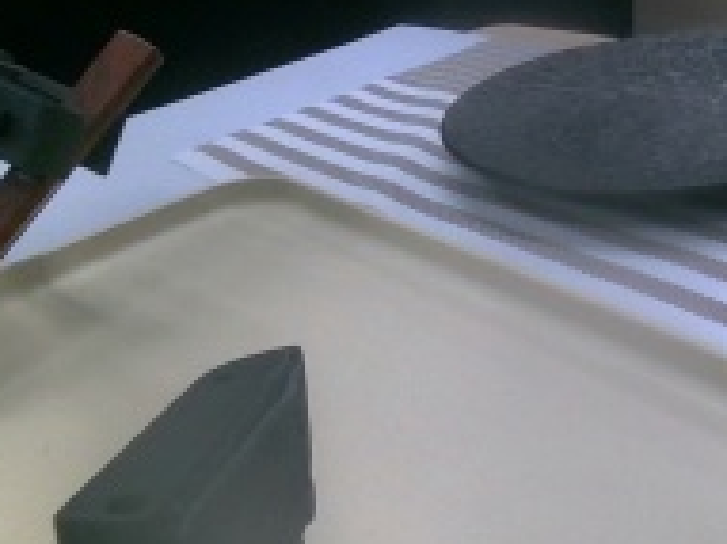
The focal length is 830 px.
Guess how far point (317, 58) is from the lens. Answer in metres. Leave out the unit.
0.636
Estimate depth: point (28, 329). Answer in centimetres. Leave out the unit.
34.2
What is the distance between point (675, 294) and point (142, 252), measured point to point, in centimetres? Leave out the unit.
22.9
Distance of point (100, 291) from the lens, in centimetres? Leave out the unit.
35.9
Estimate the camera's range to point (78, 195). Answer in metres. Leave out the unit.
0.473
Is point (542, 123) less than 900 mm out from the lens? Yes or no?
Yes.
